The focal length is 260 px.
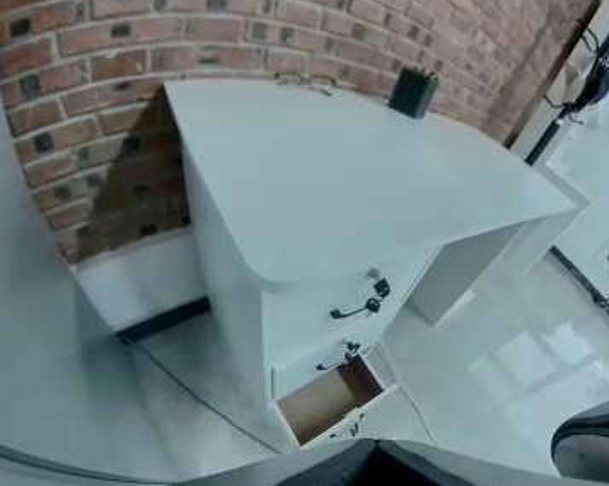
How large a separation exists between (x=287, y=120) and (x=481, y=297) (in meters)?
1.435

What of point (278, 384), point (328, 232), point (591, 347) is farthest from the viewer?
point (591, 347)

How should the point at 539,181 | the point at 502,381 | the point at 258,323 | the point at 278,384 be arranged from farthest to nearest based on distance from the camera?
the point at 502,381 → the point at 539,181 → the point at 278,384 → the point at 258,323

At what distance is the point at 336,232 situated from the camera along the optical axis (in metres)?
0.199

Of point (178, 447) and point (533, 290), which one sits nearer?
point (178, 447)

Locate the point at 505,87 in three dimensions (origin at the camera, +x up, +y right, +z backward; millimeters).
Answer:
(869, 936, -1034)

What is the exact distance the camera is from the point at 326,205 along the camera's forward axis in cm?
22.5

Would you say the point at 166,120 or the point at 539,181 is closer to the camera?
the point at 166,120

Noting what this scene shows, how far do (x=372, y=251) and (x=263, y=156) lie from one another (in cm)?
16.2

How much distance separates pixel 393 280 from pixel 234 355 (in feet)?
1.762

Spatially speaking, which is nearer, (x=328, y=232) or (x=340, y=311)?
(x=328, y=232)

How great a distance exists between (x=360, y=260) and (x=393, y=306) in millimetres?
366

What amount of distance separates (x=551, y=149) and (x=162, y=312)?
6.721 feet

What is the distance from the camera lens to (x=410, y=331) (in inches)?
39.50

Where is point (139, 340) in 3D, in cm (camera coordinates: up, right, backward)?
(-30.5, -60.1, -84.0)

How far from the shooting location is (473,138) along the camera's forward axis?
76.8 cm

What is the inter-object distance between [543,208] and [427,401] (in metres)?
0.765

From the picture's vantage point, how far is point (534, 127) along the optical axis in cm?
121.3

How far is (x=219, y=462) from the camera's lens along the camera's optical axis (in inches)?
22.53

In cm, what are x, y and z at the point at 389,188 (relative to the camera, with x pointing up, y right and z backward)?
(6.3, 9.1, -27.9)

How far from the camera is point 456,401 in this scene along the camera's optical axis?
0.758m

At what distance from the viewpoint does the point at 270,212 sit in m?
0.205

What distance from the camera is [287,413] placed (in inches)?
24.15
